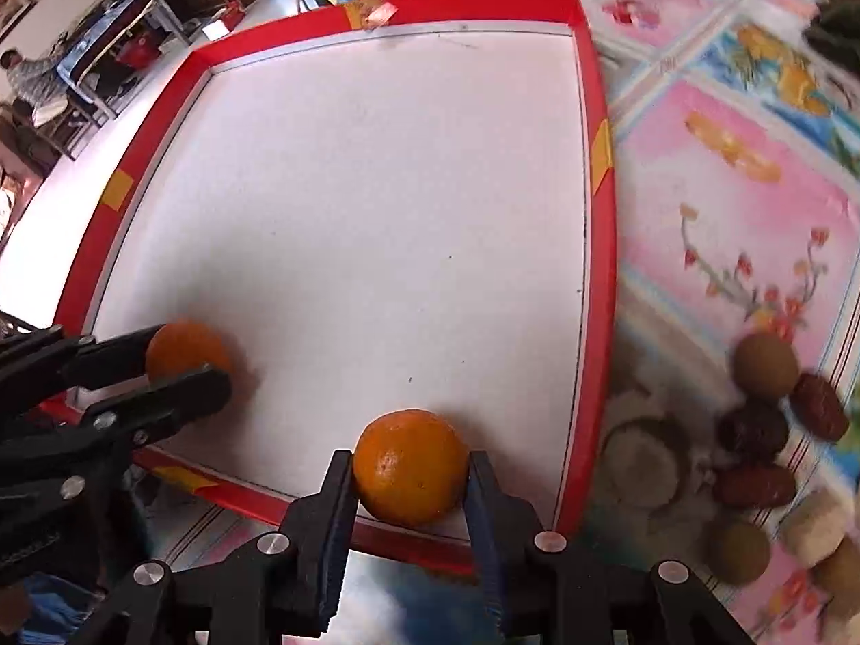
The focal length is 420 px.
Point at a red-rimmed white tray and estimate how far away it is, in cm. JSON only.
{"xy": [390, 212], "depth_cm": 16.5}
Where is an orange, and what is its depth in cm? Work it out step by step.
Location: (409, 455)
Opposite edges: (410, 409), (410, 527)
Apparent size = 527 − 409 = 118 px
Physical size ≈ 3.2 cm
Distance = focal length × physical size / apparent size = 420 × 3.2 / 118 = 11.4 cm
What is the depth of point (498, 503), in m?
0.093
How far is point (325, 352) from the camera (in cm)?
15.6
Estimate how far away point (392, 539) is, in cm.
12.1
